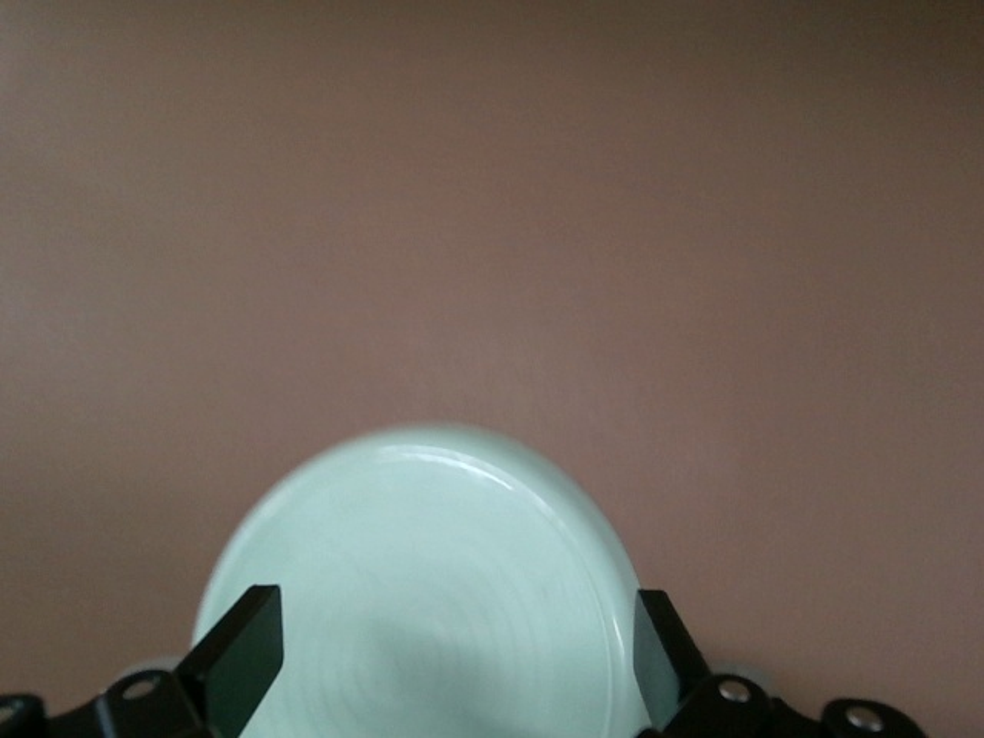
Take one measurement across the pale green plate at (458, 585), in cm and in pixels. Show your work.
Actual span ≈ 17.1 cm
Edge pixels: (211, 582), (637, 582)
Apparent span = 637 − 211 = 426 px
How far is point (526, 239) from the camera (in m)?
0.27
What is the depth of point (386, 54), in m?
0.32
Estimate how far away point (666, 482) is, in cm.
23.4
